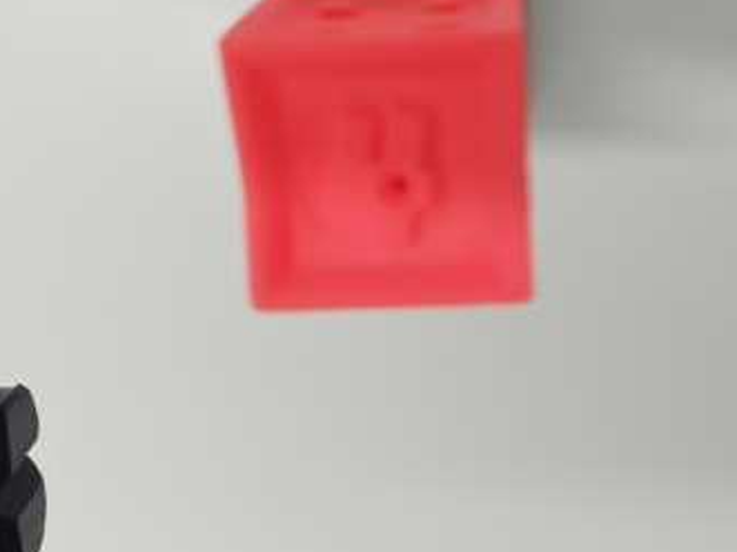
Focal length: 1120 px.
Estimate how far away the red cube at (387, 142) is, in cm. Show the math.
True span ≈ 5.2 cm
Opposite edges: (239, 146), (526, 139)
Apparent span = √((526 − 239)² + (146 − 139)²) = 287 px
Depth = focal length × true span / apparent span = 1120 × 5.2 / 287 = 20.3 cm
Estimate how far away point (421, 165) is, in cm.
20.8
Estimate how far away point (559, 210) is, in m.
0.322
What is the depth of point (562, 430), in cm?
34.2
